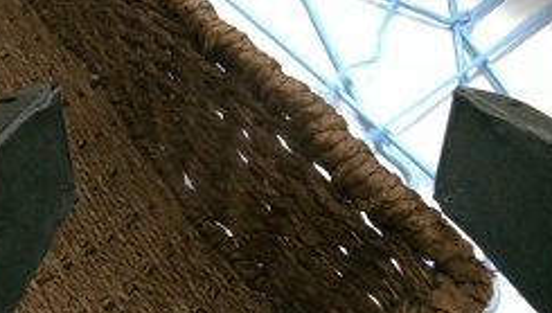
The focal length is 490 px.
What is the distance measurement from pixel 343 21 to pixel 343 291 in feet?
0.684

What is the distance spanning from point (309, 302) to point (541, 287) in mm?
104

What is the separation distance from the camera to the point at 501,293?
0.229 metres

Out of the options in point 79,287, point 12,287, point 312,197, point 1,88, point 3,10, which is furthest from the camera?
point 3,10

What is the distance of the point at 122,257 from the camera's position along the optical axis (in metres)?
0.208

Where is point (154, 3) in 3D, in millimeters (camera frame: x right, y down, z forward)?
(-37, -46, 145)

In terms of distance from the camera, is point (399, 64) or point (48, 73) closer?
point (48, 73)

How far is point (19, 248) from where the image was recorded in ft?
0.260

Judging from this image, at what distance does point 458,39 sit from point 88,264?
0.829 ft

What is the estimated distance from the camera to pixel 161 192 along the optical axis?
22.8 centimetres

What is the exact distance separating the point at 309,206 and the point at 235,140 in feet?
0.111

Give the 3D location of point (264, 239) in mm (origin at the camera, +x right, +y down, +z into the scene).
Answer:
(-5, 31, 180)

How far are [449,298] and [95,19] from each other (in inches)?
6.98

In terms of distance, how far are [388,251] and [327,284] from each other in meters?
0.044

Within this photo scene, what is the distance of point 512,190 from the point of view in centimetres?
8.8

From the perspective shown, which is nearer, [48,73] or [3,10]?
[48,73]

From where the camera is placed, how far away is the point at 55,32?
272 millimetres

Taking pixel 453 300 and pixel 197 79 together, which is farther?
pixel 197 79

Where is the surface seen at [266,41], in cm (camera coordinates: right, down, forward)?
(-0.6, -6.9, 29.6)

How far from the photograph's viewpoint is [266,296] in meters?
0.208

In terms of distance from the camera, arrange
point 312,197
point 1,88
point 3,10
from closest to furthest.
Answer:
point 312,197 → point 1,88 → point 3,10

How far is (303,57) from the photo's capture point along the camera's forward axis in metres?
0.292

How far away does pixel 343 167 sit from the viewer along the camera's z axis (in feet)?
0.364
